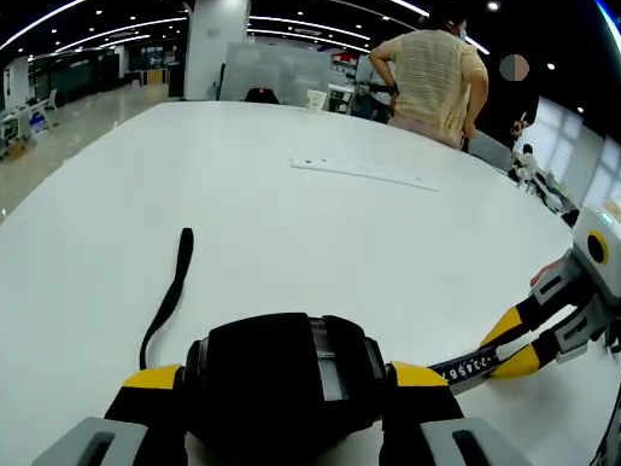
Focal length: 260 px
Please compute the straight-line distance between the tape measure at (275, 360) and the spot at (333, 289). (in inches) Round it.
6 inches
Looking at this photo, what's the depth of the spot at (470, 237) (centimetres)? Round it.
36 centimetres
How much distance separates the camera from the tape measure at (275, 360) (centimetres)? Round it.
7 centimetres
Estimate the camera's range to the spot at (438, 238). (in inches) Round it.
13 inches
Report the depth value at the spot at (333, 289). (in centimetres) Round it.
22 centimetres
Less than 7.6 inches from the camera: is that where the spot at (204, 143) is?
nope
